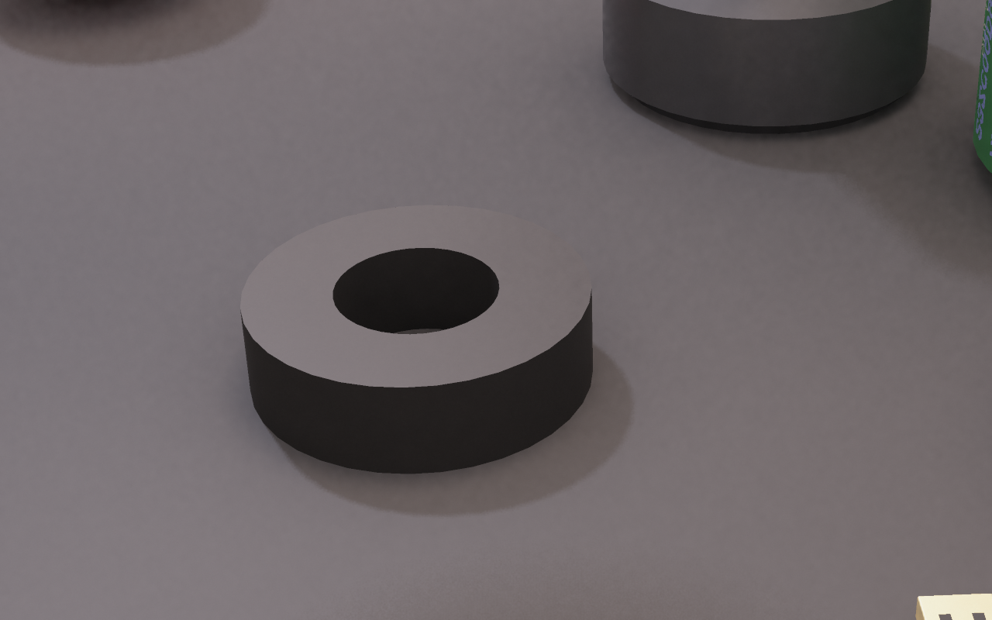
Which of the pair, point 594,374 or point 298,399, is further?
point 594,374

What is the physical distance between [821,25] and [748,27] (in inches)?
0.65

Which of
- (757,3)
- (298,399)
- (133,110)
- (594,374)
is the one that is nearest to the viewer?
(298,399)

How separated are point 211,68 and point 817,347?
0.649 feet

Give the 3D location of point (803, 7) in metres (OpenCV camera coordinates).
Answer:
(0.070, -0.069, 0.455)

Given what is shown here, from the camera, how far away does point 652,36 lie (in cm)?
47.1

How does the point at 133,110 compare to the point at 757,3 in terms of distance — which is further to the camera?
the point at 133,110

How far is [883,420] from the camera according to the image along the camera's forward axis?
372mm

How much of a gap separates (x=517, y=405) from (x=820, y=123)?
0.143 m

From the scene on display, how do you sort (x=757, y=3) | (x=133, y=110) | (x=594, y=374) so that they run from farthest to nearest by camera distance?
1. (x=133, y=110)
2. (x=757, y=3)
3. (x=594, y=374)

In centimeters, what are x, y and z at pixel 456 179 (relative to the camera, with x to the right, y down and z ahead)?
(-0.9, -3.0, 46.0)

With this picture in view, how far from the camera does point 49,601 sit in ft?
1.104

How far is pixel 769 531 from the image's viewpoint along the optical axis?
345 mm

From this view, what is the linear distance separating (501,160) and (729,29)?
0.200 feet

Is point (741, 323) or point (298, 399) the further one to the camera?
point (741, 323)

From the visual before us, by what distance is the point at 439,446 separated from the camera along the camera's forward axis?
14.19 inches

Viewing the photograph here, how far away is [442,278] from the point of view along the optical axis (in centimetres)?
39.8

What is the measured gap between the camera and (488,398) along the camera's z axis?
1.175 feet

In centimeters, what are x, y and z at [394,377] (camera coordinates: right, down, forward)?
(-1.8, 1.2, 35.6)

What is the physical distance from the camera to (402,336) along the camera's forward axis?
36.8 centimetres

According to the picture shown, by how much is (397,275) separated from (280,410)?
0.043m

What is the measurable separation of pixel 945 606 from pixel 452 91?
0.225 meters

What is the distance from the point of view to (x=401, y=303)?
0.401 meters
